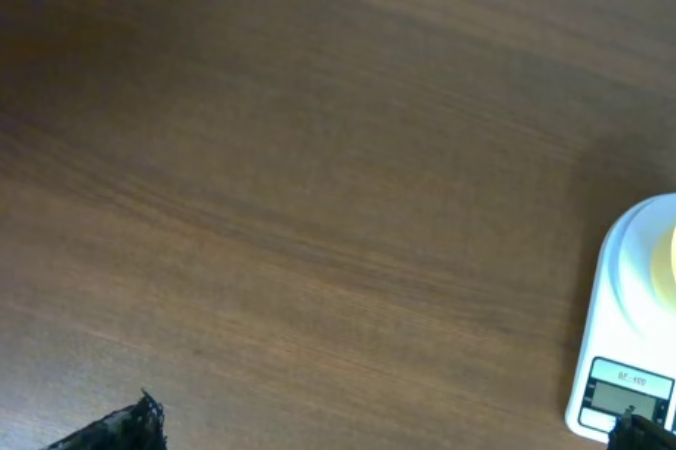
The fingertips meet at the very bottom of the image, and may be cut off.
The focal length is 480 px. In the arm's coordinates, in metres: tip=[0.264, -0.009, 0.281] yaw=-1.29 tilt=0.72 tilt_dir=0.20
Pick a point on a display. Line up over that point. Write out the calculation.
Display: at (616, 398)
Going straight down, the gripper lands at: (365, 407)
Error right in the picture ≈ 0.195 m
Error up in the picture ≈ 0.007 m
Picture right, in the arm's axes = (cos(yaw), sin(yaw)) = (cos(-1.29), sin(-1.29)) = (0.277, -0.961)
Picture up, in the arm's axes = (-sin(yaw), cos(yaw)) = (0.961, 0.277)
Move = error right × picture right + error up × picture up = 0.195 × (0.277, -0.961) + 0.007 × (0.961, 0.277) = (0.061, -0.185) m
New position = tip + move = (0.264, -0.009) + (0.061, -0.185) = (0.325, -0.194) m
Length of the move = √(0.061² + (-0.185)²) = 0.195 m
Lined up before moving (within 0.02 m)? 0.195 ≥ 0.02, so no
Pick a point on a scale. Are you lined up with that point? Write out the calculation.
Scale: at (661, 367)
Going straight down, the gripper lands at: (365, 407)
Error right in the picture ≈ 0.233 m
Error up in the picture ≈ 0.032 m
Picture right, in the arm's axes = (cos(yaw), sin(yaw)) = (cos(-1.29), sin(-1.29)) = (0.277, -0.961)
Picture up, in the arm's axes = (-sin(yaw), cos(yaw)) = (0.961, 0.277)
Move = error right × picture right + error up × picture up = 0.233 × (0.277, -0.961) + 0.032 × (0.961, 0.277) = (0.095, -0.215) m
New position = tip + move = (0.264, -0.009) + (0.095, -0.215) = (0.359, -0.224) m
Length of the move = √(0.095² + (-0.215)²) = 0.235 m
Lined up (within 0.02 m)? 0.235 ≥ 0.02, so no
